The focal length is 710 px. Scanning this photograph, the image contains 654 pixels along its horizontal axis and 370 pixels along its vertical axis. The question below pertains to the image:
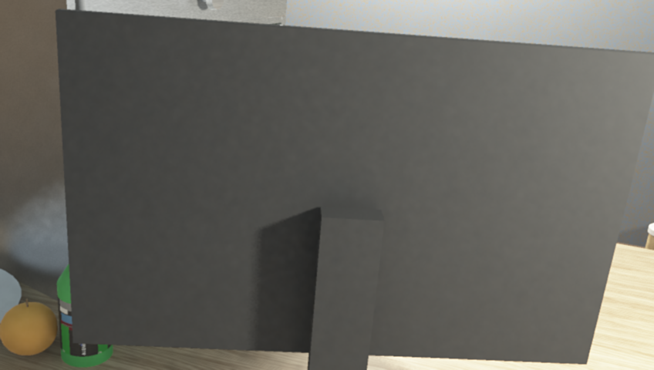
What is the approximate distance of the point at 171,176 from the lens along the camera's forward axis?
0.627m

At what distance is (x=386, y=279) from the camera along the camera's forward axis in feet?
2.206

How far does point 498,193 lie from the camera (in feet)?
2.120

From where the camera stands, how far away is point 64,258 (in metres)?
0.948

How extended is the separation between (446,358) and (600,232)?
191 mm

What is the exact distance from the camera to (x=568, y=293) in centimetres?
68.7

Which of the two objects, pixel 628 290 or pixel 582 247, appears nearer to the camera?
pixel 582 247

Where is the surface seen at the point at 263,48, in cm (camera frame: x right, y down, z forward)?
(-5.3, -11.3, 59.0)

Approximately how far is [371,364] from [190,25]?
50.8cm

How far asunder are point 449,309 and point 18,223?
62.6cm

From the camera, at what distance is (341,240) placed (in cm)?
62.7

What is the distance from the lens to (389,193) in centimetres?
64.2

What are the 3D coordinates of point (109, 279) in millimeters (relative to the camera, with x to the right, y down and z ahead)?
(-201, 87, 660)

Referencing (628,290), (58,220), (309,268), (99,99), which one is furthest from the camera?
(628,290)

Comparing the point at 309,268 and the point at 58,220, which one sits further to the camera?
the point at 58,220

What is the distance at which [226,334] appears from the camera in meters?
0.686

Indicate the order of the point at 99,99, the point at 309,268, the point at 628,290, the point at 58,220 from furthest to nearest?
the point at 628,290 → the point at 58,220 → the point at 309,268 → the point at 99,99

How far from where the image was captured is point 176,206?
2.089 feet

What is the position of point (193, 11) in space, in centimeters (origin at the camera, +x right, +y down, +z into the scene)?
(-18.2, -23.8, 97.5)

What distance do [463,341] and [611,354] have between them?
37.4 centimetres

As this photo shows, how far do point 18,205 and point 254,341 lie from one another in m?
0.469

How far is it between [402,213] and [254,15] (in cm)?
55.1

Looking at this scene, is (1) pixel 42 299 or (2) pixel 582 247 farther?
(1) pixel 42 299
